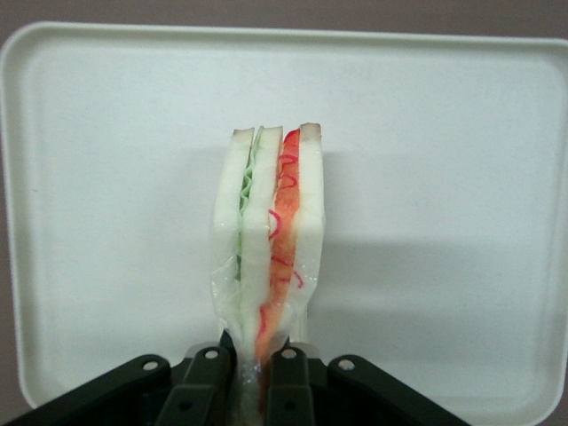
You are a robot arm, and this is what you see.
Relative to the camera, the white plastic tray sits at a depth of 23.6cm.
